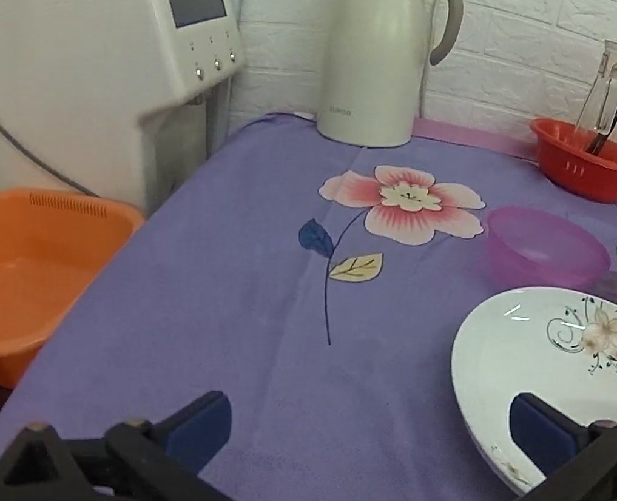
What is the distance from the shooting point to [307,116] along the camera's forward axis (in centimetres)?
64.1

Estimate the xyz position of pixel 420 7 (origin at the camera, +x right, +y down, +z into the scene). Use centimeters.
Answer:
(12.4, -30.0, 48.6)

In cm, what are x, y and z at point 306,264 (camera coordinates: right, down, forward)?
(-0.1, 1.0, 32.8)

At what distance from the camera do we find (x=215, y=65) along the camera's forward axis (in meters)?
0.55

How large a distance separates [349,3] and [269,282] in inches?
14.86

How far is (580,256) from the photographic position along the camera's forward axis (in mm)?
311

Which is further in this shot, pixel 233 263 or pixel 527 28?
pixel 527 28

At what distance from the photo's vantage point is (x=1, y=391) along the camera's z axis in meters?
0.37

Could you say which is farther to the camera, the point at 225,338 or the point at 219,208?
the point at 219,208

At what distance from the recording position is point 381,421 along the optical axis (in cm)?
21.5

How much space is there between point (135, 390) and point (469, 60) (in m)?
0.61

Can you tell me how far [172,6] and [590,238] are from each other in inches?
19.12

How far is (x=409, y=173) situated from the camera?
1.574 ft

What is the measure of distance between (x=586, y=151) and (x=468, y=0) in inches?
10.80

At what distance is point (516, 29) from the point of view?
556 millimetres

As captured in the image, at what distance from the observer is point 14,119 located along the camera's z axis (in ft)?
1.69

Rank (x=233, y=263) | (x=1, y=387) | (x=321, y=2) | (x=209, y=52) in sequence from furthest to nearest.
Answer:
(x=321, y=2), (x=209, y=52), (x=1, y=387), (x=233, y=263)

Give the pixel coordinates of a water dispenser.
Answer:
[80, 48]

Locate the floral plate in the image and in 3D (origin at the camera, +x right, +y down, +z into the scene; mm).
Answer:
(547, 370), at (143, 72, 240)

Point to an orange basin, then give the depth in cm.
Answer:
(13,273), 57.0 cm
